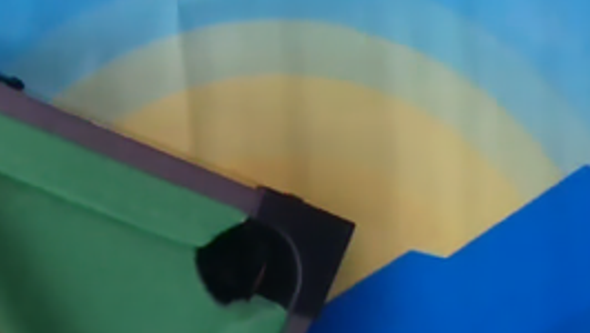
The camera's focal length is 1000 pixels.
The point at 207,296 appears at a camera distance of 14.7 inches.
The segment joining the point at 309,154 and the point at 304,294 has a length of 3.5 inches.
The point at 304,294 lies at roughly 14.3 inches from the camera.
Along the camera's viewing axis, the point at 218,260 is 14.9 inches out.
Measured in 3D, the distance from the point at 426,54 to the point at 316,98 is 2.1 inches.
